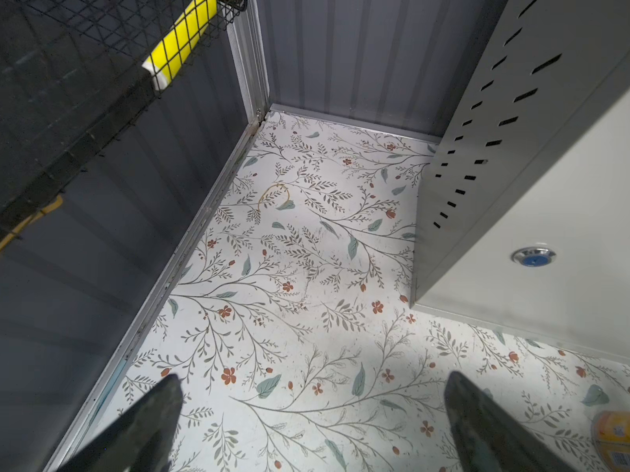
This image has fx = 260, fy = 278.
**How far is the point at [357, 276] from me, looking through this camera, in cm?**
It's 38.8 cm away.

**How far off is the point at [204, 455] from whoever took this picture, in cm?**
28.8 cm from the camera.

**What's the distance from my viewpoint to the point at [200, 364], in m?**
It's roughly 0.331 m from the lens.

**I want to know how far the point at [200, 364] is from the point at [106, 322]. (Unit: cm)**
14.2 cm or so.

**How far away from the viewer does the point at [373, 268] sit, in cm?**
That's 39.4 cm.

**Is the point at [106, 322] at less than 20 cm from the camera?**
no

